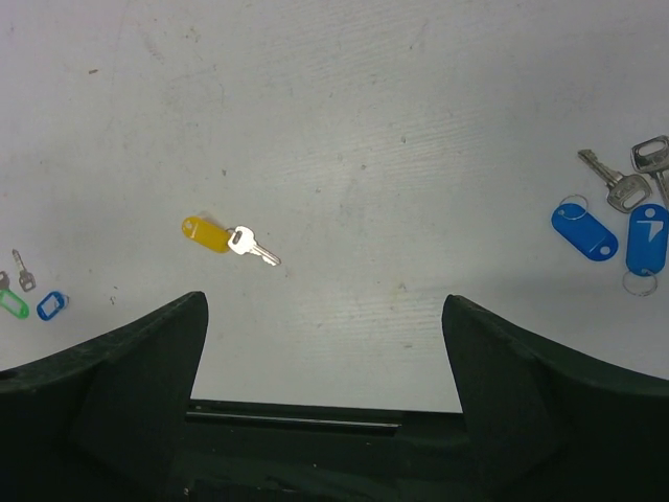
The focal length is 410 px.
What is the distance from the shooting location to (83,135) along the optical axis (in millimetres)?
428

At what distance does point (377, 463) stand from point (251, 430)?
12.7cm

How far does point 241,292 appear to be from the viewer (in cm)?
38.6

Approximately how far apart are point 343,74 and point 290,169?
8.8 cm

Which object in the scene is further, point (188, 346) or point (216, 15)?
point (216, 15)

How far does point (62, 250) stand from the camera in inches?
18.09

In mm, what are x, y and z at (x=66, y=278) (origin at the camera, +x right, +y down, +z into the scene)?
(-302, 33, 464)

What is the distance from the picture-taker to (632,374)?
76 mm

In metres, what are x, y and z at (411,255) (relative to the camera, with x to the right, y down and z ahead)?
(0.063, 0.005, 0.328)

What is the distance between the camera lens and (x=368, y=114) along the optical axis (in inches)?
12.80

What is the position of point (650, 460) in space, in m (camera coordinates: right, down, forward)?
(0.044, 0.029, 0.057)

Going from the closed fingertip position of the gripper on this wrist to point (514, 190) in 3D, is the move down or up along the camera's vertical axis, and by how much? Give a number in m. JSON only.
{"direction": "up", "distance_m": 0.061}

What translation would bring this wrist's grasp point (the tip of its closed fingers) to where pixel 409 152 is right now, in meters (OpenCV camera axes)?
(0.062, -0.094, 0.169)

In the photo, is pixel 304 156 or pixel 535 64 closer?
pixel 535 64

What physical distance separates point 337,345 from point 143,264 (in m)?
0.218

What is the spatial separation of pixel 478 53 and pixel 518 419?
0.910 feet

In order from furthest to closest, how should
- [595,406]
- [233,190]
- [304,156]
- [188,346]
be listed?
1. [233,190]
2. [304,156]
3. [188,346]
4. [595,406]

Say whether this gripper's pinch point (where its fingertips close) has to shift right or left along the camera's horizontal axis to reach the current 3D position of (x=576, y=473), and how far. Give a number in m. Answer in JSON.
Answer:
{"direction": "right", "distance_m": 0.045}

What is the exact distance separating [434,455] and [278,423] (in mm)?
146

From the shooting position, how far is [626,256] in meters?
0.277

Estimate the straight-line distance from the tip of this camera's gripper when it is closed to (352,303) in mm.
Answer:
203

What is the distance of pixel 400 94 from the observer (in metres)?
0.315

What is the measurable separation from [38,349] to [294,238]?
14.83 inches

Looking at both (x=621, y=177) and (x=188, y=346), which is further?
(x=621, y=177)

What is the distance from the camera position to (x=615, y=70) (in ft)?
0.876

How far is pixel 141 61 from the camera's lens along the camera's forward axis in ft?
1.285

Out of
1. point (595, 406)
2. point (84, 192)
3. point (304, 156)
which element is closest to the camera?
point (595, 406)
